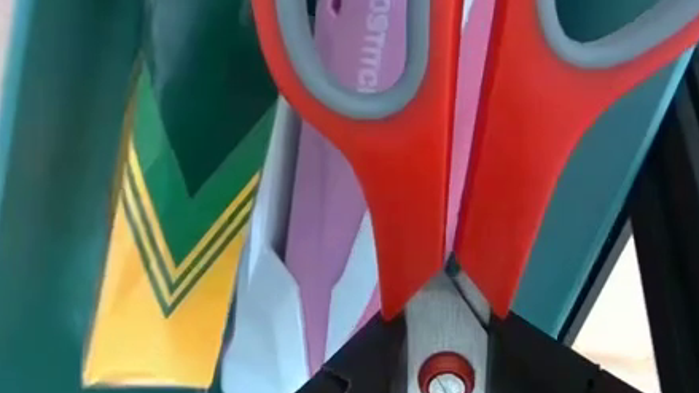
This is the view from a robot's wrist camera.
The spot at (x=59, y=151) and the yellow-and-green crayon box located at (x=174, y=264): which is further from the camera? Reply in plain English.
Of the spot at (x=59, y=151) and the yellow-and-green crayon box located at (x=174, y=264), the more distant from the viewpoint is the spot at (x=59, y=151).
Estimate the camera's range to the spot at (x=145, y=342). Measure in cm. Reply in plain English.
The spot at (x=145, y=342) lies at roughly 11.7 centimeters from the camera.
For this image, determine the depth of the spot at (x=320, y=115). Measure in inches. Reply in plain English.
The spot at (x=320, y=115) is at a depth of 3.1 inches.
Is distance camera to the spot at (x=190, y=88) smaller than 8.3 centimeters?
No
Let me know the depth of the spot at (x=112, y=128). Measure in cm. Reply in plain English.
The estimated depth of the spot at (x=112, y=128) from the camera is 17.2 centimeters.
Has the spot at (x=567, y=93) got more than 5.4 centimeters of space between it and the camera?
Yes
